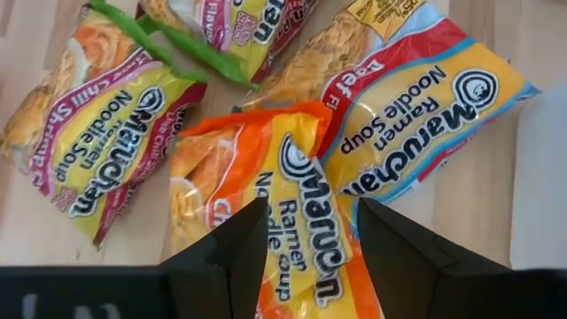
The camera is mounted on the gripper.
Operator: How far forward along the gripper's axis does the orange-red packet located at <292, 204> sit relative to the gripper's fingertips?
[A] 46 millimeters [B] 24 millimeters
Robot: [B]
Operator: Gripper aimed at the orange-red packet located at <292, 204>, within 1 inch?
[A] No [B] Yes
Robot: [B]
